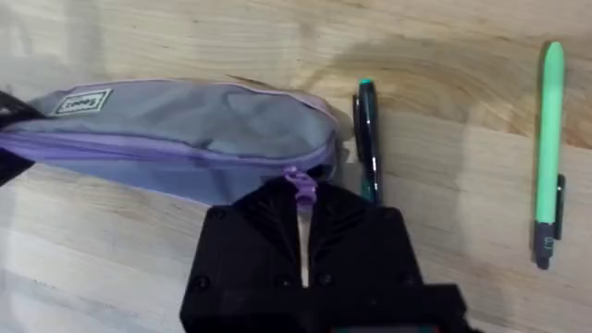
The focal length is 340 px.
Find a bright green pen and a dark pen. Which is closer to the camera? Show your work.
Bright green pen: at (550, 147), depth ≈ 21.3 cm
Dark pen: at (367, 139), depth ≈ 23.5 cm
Comparison: 21.3 < 23.5
Closer to the camera: bright green pen
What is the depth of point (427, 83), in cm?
22.8
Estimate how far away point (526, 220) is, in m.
0.231
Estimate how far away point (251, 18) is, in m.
0.243
